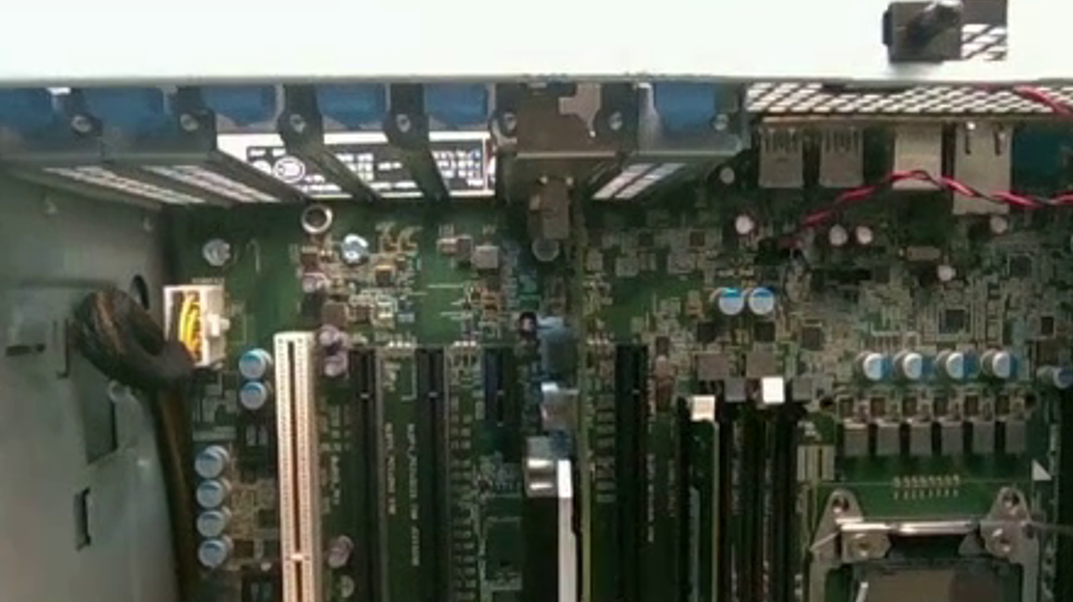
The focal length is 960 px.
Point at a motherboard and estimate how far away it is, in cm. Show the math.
Position in the image: (740, 415)
Opposite edges: (196, 448), (1062, 448)
Apparent size = 1062 - 196 = 866 px
Physical size ≈ 27.5 cm
Depth = focal length * physical size / apparent size = 960 * 27.5 / 866 = 30.5 cm
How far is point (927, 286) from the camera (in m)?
0.301
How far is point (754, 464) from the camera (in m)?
0.301
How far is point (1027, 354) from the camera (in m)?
0.305
